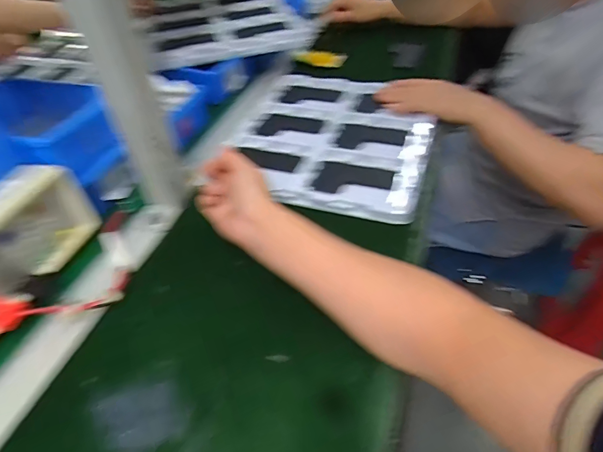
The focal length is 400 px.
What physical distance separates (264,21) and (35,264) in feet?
1.835

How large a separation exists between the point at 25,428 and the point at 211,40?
1.984 feet

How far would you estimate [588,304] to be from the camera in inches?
37.06

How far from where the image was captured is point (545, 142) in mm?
530

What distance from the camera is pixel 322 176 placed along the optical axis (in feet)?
1.734

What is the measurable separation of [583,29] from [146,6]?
705 millimetres

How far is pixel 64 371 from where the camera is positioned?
1.187ft

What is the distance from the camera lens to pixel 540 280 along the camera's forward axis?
0.997m

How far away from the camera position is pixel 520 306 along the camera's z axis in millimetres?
1094

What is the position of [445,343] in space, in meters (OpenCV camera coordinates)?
(0.111, 0.090, 0.303)

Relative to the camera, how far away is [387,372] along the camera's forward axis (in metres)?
0.340

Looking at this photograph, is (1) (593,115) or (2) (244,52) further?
(2) (244,52)

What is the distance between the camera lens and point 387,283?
33.7cm

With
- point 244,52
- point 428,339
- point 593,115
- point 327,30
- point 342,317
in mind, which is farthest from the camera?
point 327,30

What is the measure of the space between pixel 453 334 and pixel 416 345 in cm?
3.0

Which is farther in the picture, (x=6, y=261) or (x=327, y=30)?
(x=327, y=30)

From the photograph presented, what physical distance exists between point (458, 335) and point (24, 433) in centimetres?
36.1

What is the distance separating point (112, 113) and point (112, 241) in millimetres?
146

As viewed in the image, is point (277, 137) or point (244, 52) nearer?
point (277, 137)

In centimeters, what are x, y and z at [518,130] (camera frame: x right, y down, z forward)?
(30.1, -13.2, 54.8)

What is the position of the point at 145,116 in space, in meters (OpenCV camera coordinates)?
(-0.164, -0.115, 0.416)

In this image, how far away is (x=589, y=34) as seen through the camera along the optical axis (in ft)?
1.711

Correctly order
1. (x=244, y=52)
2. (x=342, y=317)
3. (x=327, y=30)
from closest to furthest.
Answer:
(x=342, y=317), (x=244, y=52), (x=327, y=30)
